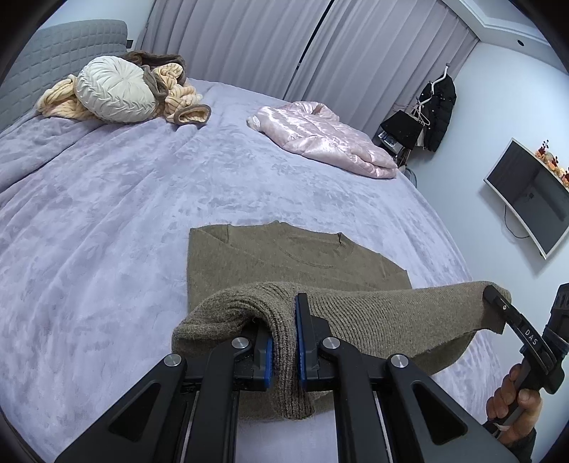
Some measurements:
Q1. What distance is the lavender bedspread near [106, 214] from the camera at in metres? Return JSON.
A1. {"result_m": 0.284}

Q2. From the camera, how far is the pink quilted jacket near [320, 142] in metres? Return JSON.
A2. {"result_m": 0.708}

Q3. Which would the camera see as farther away: the brown knitted sweater near [271, 255] or the peach blanket near [177, 96]? Return JSON.
A3. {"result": "peach blanket"}

Q4. Let me know whether the spot at [409, 96] is farther from the camera than 0.7 m. Return JSON.
A4. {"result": true}

Q5. How far away does the spot at [296, 55] sit from the point where this was shot in metres? Return JSON.
A5. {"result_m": 1.225}

Q6. depth of the spot at [308, 252]
(Unit: metres) Return JSON.
A6. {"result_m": 0.402}

